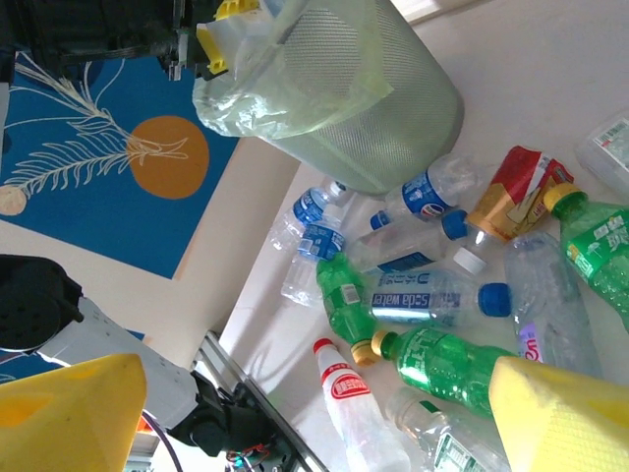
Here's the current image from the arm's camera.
Input: Making a two-panel strip of the cap at (494, 297) and the crushed green bottle at (352, 322) arranged as they are in the photo, which panel goes on the right, the cap at (494, 297) or the crushed green bottle at (352, 322)?
Output: the cap
Input: Could the gripper sweep through the whole right half of the photo and hit the cap at (494, 297)?
Output: yes
